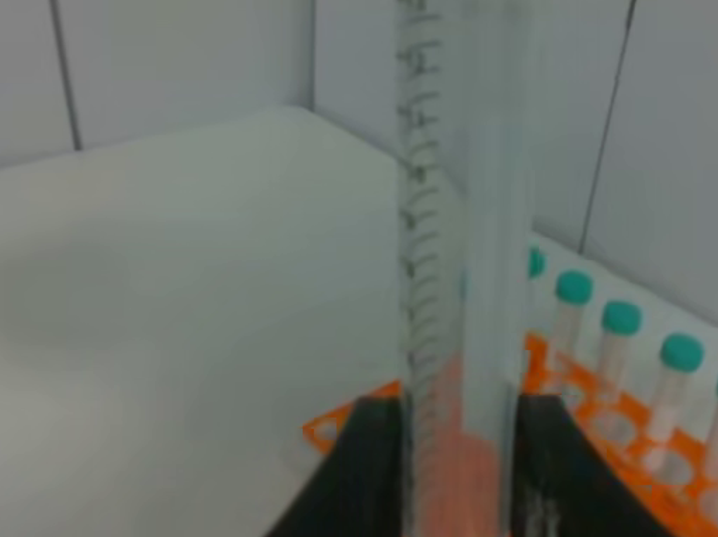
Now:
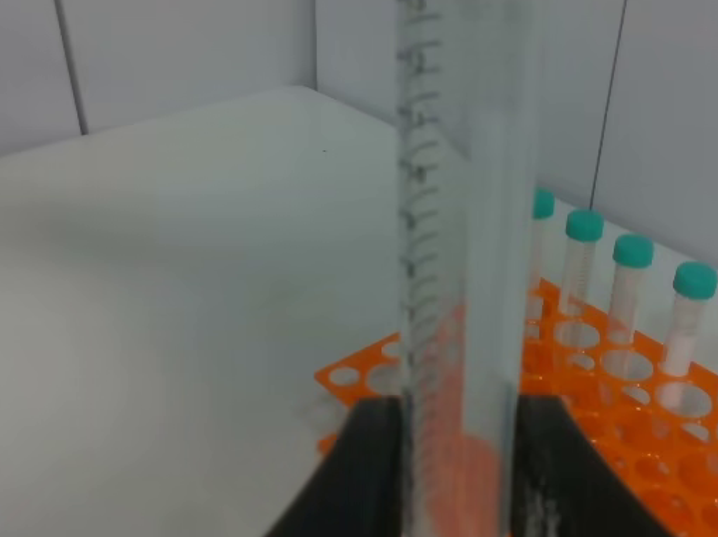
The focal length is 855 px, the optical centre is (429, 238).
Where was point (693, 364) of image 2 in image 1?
[676, 431]
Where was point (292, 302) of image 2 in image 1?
[280, 340]
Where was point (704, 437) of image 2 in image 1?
[684, 506]
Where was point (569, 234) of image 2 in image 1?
[559, 295]
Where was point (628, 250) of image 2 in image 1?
[617, 317]
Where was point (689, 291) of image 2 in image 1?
[674, 363]
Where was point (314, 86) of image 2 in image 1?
[311, 107]
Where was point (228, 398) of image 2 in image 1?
[213, 441]
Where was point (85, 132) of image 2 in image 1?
[78, 148]
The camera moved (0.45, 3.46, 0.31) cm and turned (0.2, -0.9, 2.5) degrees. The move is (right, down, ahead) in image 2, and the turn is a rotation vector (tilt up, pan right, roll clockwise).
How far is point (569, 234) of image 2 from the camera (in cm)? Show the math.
Match in image 1: (559, 295)
Lens distortion: small
Without the rotation = (559, 295) rotated by (-0.2, 0.9, -2.5) degrees = (575, 292)
Shift in y = 292 - 234 = 58 px
Pixels from centre = 292 - 238 = 54 px
Depth = (focal length * move down - pixels from centre * move ahead) / shift = (855 * 3.46 - 54 * 0.31) / 58 = (2958.3 - 16.74) / 58 = 2941.56 / 58 = 50.7 cm
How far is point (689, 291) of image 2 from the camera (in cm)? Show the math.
Match in image 1: (674, 363)
Lens distortion: small
Without the rotation = (674, 363) rotated by (-0.2, 0.9, -2.5) degrees = (694, 355)
Shift in y = 355 - 291 = 64 px
Pixels from centre = 355 - 238 = 117 px
Depth = (focal length * move down - pixels from centre * move ahead) / shift = (855 * 3.46 - 117 * 0.31) / 64 = (2958.3 - 36.27) / 64 = 2922.03 / 64 = 45.7 cm
